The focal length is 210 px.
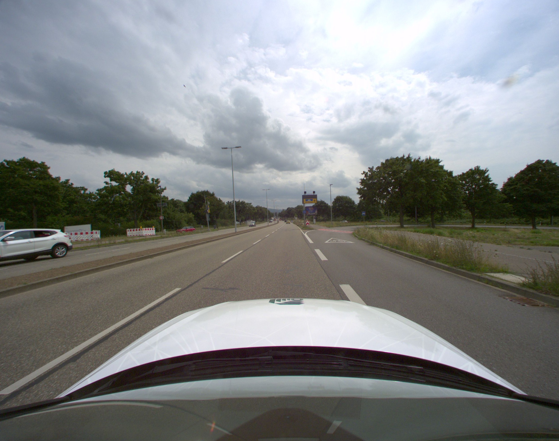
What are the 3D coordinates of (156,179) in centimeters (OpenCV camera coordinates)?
(-2362, -741, 3900)

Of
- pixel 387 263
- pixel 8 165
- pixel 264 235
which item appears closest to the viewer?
pixel 387 263

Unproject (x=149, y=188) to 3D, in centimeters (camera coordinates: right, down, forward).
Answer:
(-2458, -557, 3841)

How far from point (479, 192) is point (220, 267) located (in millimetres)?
62561

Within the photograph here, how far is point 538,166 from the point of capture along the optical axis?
40.9 meters

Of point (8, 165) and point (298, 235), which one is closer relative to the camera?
point (298, 235)

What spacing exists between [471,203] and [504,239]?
4360 centimetres

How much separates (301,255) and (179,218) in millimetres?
47769

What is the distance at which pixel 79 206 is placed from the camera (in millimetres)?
46597

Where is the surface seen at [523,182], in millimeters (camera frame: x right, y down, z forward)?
(47665, -7162, 41507)

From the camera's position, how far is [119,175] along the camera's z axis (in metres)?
35.6

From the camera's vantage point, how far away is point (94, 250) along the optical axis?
14452 millimetres

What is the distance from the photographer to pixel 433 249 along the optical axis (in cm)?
723

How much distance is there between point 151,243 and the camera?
18139mm

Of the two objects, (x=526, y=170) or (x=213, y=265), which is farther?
(x=526, y=170)

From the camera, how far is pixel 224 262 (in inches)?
303

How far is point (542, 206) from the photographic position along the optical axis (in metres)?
39.0

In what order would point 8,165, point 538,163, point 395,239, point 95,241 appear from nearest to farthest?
point 395,239, point 95,241, point 8,165, point 538,163

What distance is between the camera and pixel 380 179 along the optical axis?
3390 centimetres

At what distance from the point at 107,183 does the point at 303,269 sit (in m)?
44.2

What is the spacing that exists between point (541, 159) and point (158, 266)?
66.3 metres

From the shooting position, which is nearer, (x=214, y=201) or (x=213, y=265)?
(x=213, y=265)

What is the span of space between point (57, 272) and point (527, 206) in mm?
64678
